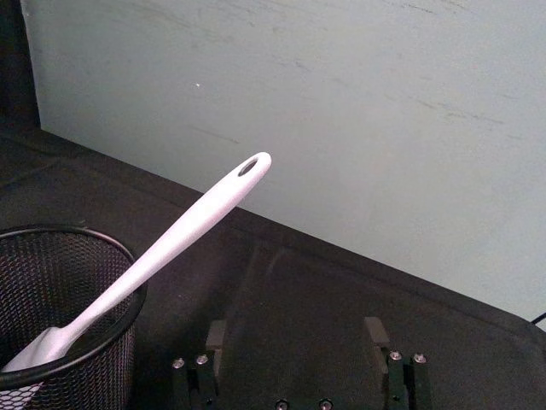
depth from camera for the surface at (x=520, y=164)
Round it. Spell it out. -> fifty-seven centimetres
Let me check the distance from the surface at (x=280, y=59) to the surface at (x=460, y=21). Round it. Spell it out. -> twenty-nine centimetres
What depth does the camera see the surface at (x=298, y=157) at? Round it. Spell it out. -> sixty-eight centimetres
Not the pixel distance, the real one: how far is the surface at (x=298, y=157) from the surface at (x=520, y=164)? Round it. Spell it out. -> thirty-nine centimetres
camera distance: the surface at (x=460, y=21) less than the surface at (x=280, y=59)? -> yes
Estimate, in the real 3D scene, the distance from the surface at (x=124, y=32) to the surface at (x=502, y=228). Round it. Spell it out. -> eighty-three centimetres
Camera distance of the surface at (x=124, y=32)? Round it. Spell it out. -> sixty-six centimetres
How far back from the lens is the surface at (x=16, y=29)? Round it. Spell it out. -> sixty-seven centimetres
